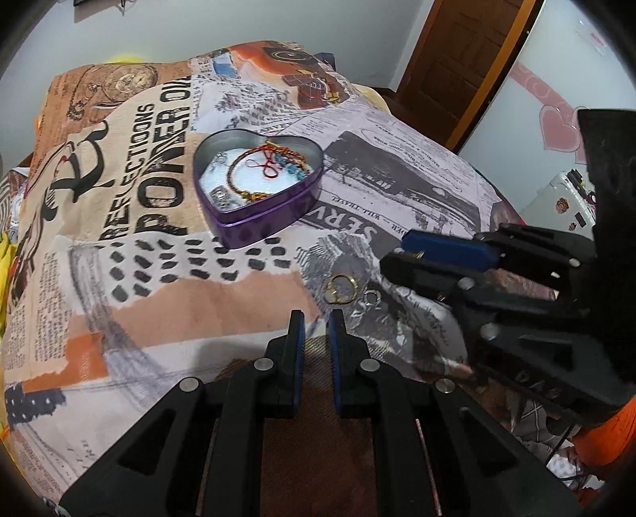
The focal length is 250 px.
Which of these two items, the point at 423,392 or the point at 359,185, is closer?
the point at 423,392

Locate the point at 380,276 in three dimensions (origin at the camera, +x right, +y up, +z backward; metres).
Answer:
(0.040, -0.013, -0.155)

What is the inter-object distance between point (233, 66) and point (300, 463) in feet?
2.228

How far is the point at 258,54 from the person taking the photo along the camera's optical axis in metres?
0.456

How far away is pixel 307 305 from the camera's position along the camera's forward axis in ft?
0.458

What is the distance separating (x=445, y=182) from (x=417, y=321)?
17.3 centimetres

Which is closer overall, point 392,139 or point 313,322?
point 313,322

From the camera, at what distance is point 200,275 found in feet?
0.429

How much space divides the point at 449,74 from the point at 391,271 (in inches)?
77.74

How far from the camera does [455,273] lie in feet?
0.318

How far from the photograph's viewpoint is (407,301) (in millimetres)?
148

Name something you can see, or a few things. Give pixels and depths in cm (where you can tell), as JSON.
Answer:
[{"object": "small silver ring", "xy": [371, 298]}, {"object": "beaded gold bracelet", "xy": [235, 175]}, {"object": "printed cloth", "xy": [159, 310], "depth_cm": 10.1}, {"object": "heart-shaped tin", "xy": [262, 226], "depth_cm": 15.2}, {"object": "gold ring", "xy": [419, 252]}]

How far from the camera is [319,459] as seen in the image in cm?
7.7

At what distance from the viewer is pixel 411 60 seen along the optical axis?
56.18 inches

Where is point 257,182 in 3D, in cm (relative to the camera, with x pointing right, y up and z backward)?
(-4.3, 5.1, -16.1)

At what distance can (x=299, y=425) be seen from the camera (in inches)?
3.45

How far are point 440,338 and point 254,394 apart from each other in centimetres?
11.7

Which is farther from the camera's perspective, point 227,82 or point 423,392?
point 227,82
